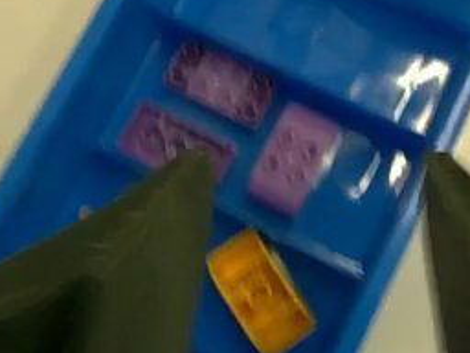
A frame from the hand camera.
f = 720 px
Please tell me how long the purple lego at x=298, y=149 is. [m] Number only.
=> 0.056
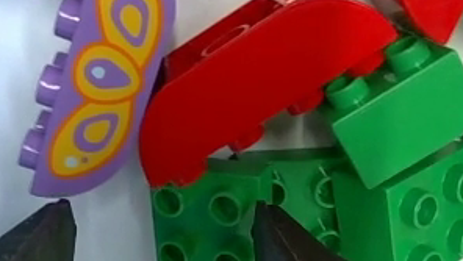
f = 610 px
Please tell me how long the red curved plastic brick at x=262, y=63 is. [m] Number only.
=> 0.057
